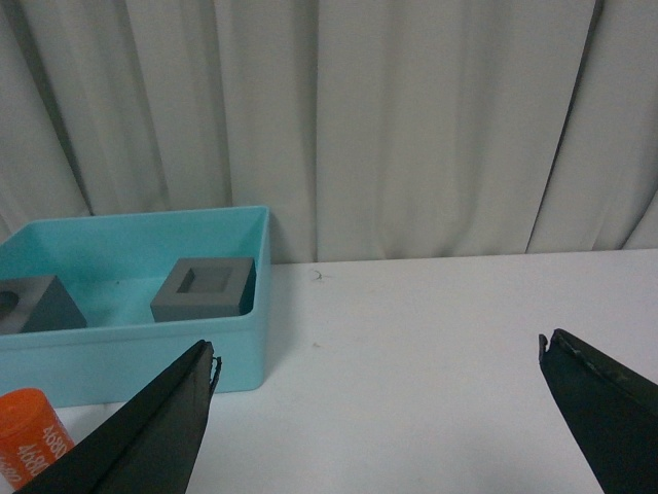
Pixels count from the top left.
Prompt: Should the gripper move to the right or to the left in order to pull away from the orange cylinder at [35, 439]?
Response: Right.

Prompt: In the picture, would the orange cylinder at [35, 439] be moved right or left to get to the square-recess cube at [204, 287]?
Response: Right.

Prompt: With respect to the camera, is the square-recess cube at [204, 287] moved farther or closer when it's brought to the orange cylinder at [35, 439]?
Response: Closer.

